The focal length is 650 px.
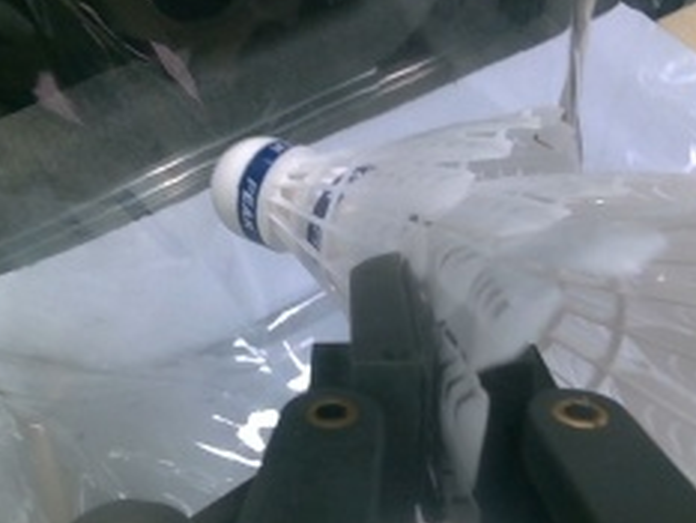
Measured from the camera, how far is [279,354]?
0.843 feet

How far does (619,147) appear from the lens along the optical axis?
319 mm

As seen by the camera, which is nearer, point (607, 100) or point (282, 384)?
point (282, 384)

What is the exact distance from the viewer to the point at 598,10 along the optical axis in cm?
37.9

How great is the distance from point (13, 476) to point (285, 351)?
10.6 centimetres

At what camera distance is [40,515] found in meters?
0.221

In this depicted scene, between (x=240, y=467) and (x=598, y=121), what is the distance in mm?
243

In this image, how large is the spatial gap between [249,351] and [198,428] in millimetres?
36

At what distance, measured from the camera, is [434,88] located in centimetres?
34.9

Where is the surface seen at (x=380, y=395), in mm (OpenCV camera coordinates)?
(4, 16, 78)

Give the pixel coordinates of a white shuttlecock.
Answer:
(503,225)

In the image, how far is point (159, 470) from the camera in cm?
22.9

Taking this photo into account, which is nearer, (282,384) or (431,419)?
(431,419)

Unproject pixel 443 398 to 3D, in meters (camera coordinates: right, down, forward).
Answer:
(0.012, 0.018, 0.083)

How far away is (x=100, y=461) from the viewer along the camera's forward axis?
23.0 cm

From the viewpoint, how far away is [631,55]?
0.357m

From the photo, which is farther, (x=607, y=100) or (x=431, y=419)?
(x=607, y=100)

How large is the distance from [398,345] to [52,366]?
0.707 ft
